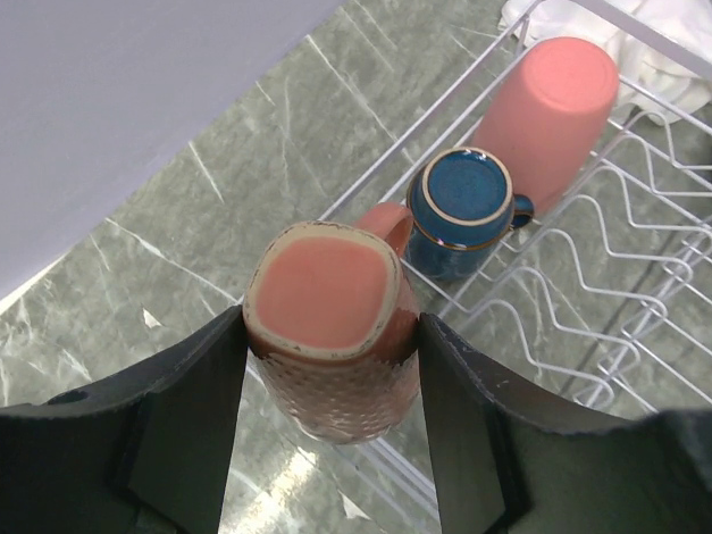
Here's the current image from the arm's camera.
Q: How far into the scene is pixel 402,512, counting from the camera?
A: About 0.291 meters
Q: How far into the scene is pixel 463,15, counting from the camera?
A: About 0.420 meters
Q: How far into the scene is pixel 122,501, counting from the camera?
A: About 0.066 meters
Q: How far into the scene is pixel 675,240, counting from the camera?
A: About 0.351 meters
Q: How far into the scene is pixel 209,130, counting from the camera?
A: About 0.380 meters
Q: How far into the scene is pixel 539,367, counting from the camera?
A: About 0.320 meters
